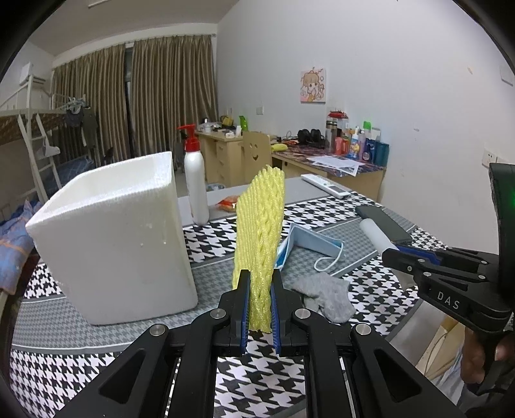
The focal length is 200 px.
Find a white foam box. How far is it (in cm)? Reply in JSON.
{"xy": [109, 238], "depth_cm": 13.2}
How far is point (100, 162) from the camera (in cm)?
252.0
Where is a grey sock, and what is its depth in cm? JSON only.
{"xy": [325, 293], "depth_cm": 22.6}
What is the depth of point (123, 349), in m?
0.15
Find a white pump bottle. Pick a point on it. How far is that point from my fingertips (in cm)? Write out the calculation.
Where the fingertips would meet: at (258, 275), depth ≈ 13.1 cm
White pump bottle: at (195, 186), depth ≈ 34.1 cm
Ahead = object depth - fingertip depth = 34.1 - 13.1 = 21.0 cm
Right of the fingertips ≈ -11.4 cm
Down from the fingertips ≈ -10.2 cm
Total distance = √(ahead² + right² + down²) = √(21.0² + (-11.4)² + (-10.2)²) = 26.0 cm
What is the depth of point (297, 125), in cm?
156.7
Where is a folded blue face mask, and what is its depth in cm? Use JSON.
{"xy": [309, 246], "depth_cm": 31.3}
